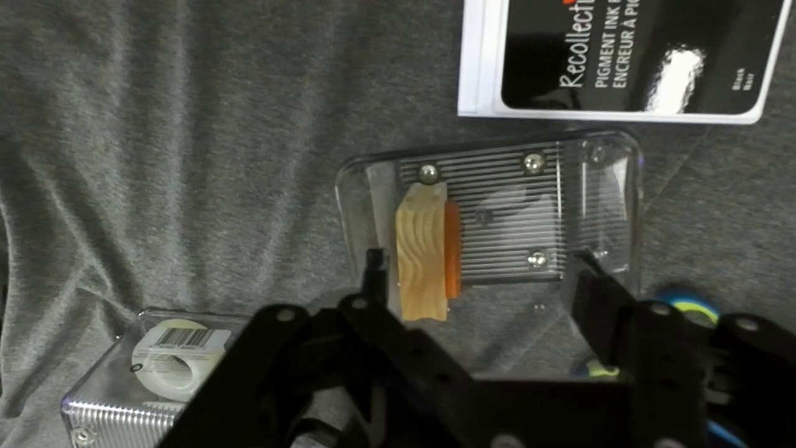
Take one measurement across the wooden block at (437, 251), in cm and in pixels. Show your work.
Physical span ≈ 2.8 cm
Edge pixels: (397, 253), (460, 250)
Span in pixels = √((460 - 397)² + (253 - 250)²) = 63 px
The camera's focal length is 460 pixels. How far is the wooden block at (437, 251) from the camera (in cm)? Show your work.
Distance from the camera = focal length × physical span / span in pixels = 460 × 2.8 / 63 = 20.4 cm
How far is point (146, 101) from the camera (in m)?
0.245
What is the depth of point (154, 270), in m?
0.284
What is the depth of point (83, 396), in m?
0.236
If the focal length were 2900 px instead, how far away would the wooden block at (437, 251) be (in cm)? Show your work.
Distance from the camera = focal length × physical span / span in pixels = 2900 × 2.8 / 63 = 128.9 cm
